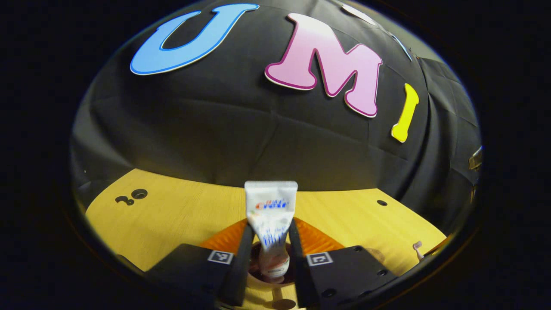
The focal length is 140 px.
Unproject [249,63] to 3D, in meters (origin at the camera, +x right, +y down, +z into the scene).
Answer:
(-0.053, -0.223, 0.221)

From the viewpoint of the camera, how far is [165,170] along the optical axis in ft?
1.043

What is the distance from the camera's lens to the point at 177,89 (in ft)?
0.694

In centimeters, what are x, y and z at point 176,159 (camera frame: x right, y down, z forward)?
(-26.5, 0.4, 30.5)

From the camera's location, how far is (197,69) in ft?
0.661

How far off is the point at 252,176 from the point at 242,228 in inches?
9.95

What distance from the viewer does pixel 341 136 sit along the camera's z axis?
34.6 cm

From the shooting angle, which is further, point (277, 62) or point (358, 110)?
point (358, 110)

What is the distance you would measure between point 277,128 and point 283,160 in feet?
0.314

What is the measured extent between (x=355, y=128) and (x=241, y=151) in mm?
325

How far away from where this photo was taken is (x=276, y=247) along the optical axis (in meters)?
0.103

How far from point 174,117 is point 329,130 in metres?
0.384

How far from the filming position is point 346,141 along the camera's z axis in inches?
14.05

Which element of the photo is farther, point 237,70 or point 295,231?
point 237,70

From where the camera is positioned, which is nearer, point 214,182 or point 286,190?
point 286,190

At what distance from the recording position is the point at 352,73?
26.3 centimetres

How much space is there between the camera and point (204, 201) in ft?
0.941
